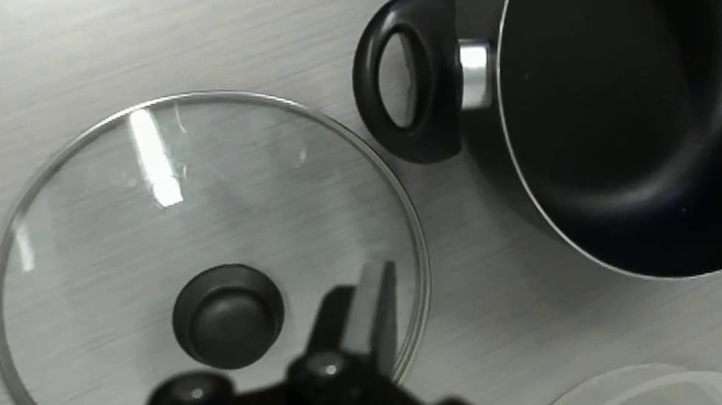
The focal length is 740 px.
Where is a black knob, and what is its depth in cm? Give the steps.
Position in the image: (227, 315)
Edge pixels: (190, 354), (267, 277)
Span in the image = sqrt((267 - 190)^2 + (354 - 277)^2) = 109 px
Real span ≈ 5.9 cm
Depth = focal length * real span / span in the image = 740 * 5.9 / 109 = 40.1 cm
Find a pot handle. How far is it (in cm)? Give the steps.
Position in the image: (417, 16)
Edge pixels: (353, 81), (462, 73)
Span in the image = sqrt((462 - 353)^2 + (81 - 73)^2) = 109 px
Real span ≈ 5.3 cm
Depth = focal length * real span / span in the image = 740 * 5.3 / 109 = 36.0 cm
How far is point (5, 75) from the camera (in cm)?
38.4
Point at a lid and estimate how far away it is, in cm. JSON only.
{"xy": [218, 207], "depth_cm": 42.8}
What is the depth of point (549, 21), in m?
0.471
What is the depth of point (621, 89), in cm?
49.7
